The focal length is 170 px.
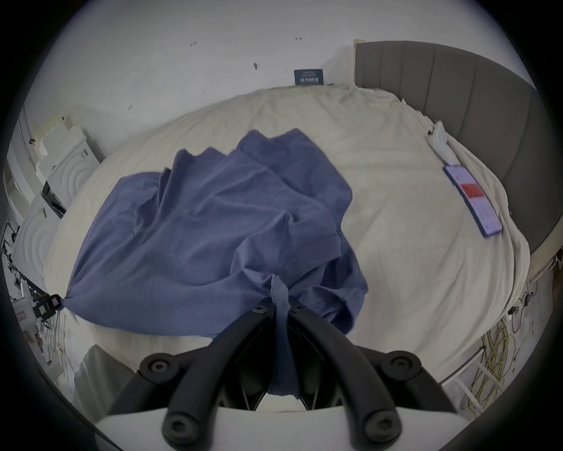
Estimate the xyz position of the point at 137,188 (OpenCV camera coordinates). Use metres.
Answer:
(-0.330, -0.086, 0.282)

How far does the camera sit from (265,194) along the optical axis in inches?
7.95

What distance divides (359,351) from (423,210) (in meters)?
0.210

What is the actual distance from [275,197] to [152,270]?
7.31 inches

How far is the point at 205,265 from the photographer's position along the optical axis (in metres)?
0.167

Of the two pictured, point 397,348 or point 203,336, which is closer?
point 397,348

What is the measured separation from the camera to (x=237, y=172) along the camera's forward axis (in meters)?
0.230

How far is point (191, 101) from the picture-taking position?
79.8 cm

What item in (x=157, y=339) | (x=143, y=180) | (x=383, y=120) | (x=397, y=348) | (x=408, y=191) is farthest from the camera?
(x=383, y=120)

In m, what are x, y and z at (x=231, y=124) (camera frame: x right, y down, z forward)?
(-0.141, -0.284, 0.401)

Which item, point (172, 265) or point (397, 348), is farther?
point (172, 265)

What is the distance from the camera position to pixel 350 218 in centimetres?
18.0

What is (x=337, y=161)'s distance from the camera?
241mm

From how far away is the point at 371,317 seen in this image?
119mm

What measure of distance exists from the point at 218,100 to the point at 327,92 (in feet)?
2.357

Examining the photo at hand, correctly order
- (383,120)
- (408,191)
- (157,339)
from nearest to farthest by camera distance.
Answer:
(157,339) → (408,191) → (383,120)

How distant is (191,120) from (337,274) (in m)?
0.805

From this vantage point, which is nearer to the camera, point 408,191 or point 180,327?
point 180,327

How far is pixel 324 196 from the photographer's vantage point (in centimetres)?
19.5

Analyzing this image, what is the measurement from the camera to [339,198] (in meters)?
0.192

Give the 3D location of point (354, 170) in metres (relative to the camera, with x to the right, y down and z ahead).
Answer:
(0.109, -0.082, 0.224)

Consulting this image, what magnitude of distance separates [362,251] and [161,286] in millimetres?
230

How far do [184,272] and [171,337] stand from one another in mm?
82
